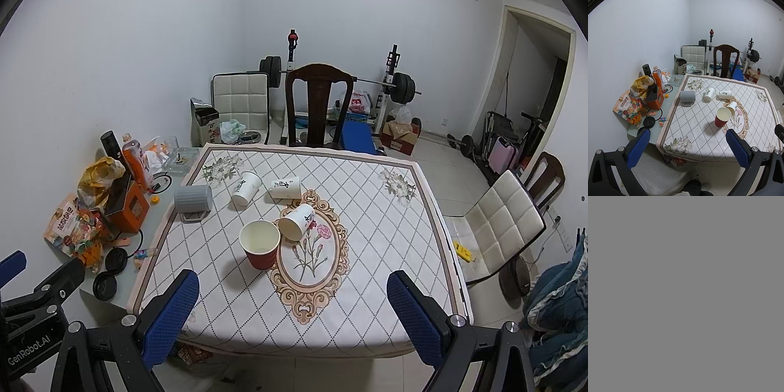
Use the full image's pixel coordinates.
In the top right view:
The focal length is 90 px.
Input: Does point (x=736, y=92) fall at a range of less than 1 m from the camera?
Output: Yes
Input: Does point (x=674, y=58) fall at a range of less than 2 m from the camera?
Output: Yes
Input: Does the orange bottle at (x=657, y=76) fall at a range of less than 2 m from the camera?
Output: Yes
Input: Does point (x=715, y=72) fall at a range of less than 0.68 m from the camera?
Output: No
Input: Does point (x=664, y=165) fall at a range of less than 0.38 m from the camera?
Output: No
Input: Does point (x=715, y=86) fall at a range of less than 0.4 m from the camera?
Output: No
